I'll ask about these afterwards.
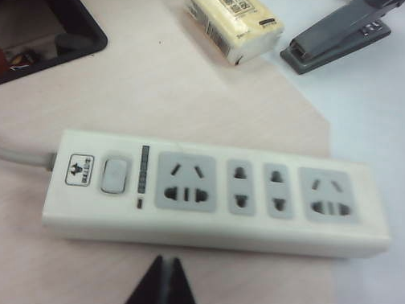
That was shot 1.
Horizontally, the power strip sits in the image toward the left.
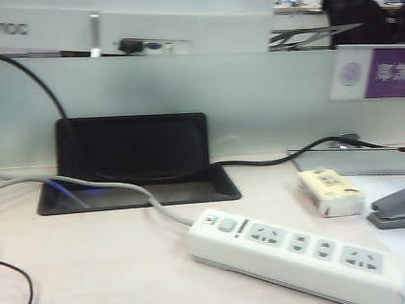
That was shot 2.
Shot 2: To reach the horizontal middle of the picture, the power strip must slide left.
